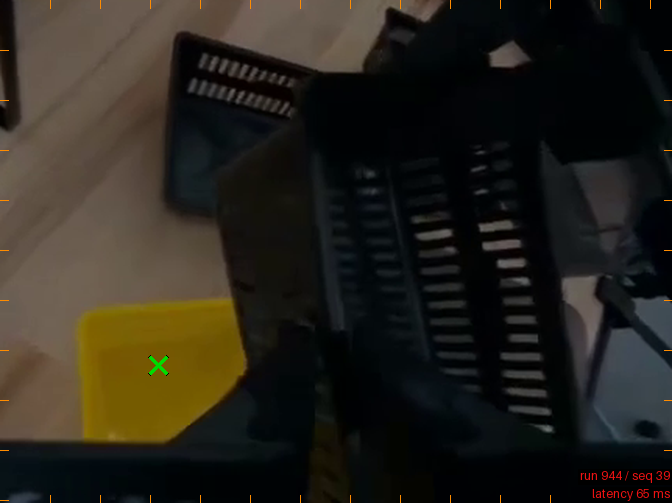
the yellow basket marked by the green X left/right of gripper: Left.
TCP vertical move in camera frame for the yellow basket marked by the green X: Down.
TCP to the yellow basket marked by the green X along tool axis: 0.171 m.
